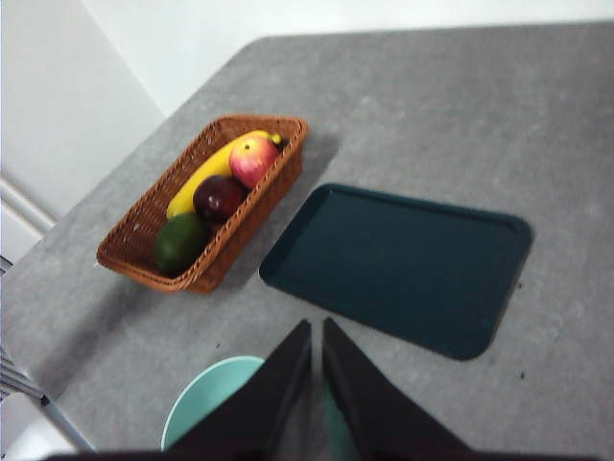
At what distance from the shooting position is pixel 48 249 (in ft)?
2.380

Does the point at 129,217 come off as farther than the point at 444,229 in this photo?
Yes

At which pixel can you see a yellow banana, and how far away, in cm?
(205, 176), 60.0 cm

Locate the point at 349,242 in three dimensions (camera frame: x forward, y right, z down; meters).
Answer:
(0.497, 0.040, 0.015)

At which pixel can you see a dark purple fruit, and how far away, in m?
(218, 198), 0.547 m

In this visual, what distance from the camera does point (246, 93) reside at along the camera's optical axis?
2.740ft

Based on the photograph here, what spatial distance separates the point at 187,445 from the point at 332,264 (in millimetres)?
420

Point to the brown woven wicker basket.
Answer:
(250,219)

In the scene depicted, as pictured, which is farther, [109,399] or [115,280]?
[115,280]

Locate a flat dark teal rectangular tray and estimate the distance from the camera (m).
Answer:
(403,264), 0.451 m

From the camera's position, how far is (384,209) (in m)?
0.510

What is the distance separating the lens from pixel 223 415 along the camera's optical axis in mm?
75

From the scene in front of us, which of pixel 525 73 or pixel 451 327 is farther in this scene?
pixel 525 73

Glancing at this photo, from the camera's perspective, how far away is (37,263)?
0.709 m

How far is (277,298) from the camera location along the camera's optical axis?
0.486 m

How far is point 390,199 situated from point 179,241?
0.848 feet

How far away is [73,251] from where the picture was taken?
695 mm

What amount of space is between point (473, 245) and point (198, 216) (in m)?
0.340

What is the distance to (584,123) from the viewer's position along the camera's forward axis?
48.9cm

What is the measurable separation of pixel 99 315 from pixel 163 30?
80.0cm

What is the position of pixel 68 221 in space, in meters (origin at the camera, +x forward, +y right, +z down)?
(0.762, -0.431, -0.014)

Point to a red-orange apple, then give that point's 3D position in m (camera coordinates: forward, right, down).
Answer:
[253, 158], at (0.563, -0.079, -0.092)

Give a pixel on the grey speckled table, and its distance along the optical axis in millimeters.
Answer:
(480, 125), 547 millimeters
